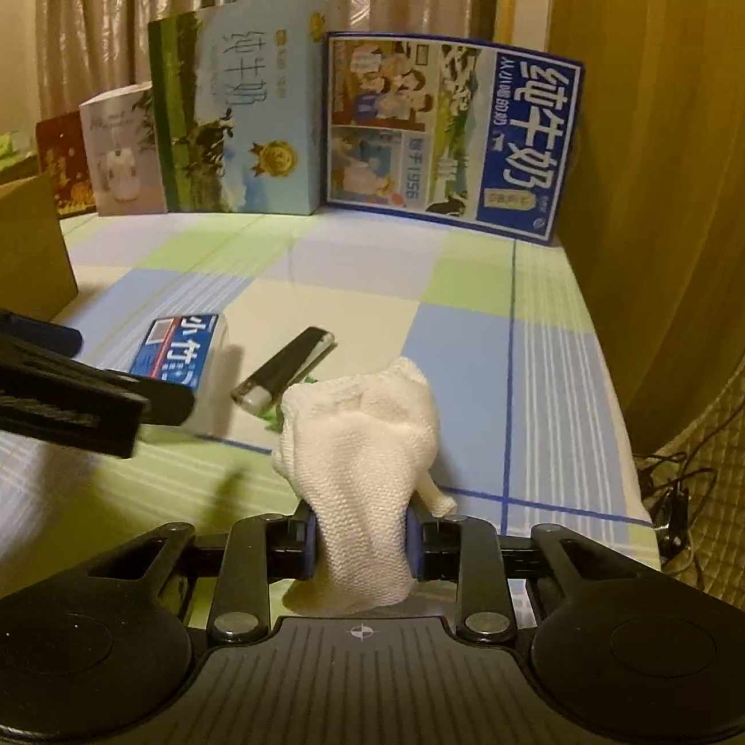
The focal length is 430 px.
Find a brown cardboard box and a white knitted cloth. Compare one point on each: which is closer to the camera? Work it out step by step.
Brown cardboard box: pixel (26, 259), depth ≈ 27.1 cm
White knitted cloth: pixel (360, 438), depth ≈ 13.2 cm
Compare the depths: 13.2 < 27.1
Closer: white knitted cloth
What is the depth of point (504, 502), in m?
0.207
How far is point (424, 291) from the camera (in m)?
0.355
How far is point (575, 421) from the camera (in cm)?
24.9
